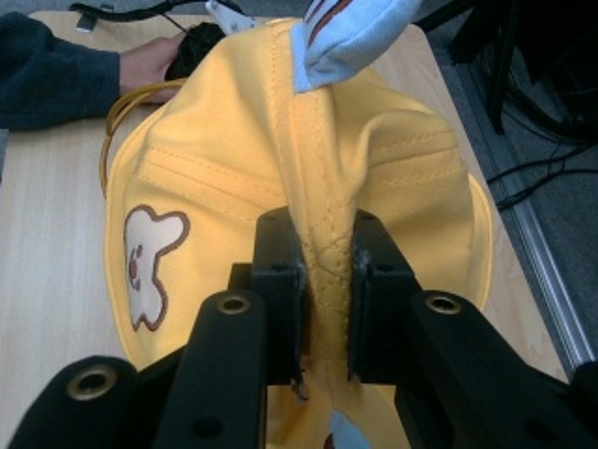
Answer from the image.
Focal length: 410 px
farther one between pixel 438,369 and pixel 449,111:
pixel 449,111
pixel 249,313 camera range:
70 millimetres
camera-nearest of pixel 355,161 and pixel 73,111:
pixel 355,161
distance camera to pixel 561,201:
1411 millimetres
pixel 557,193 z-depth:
1421 millimetres
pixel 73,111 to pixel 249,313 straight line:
474 millimetres
